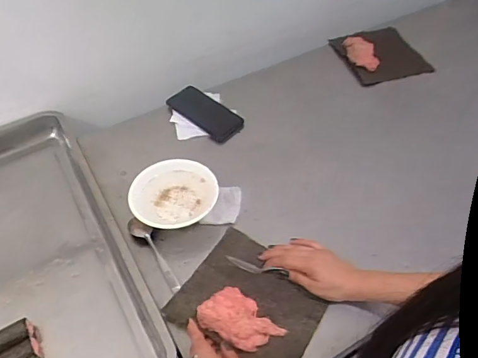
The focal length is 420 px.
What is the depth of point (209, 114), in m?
0.90
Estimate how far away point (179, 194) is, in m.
0.71
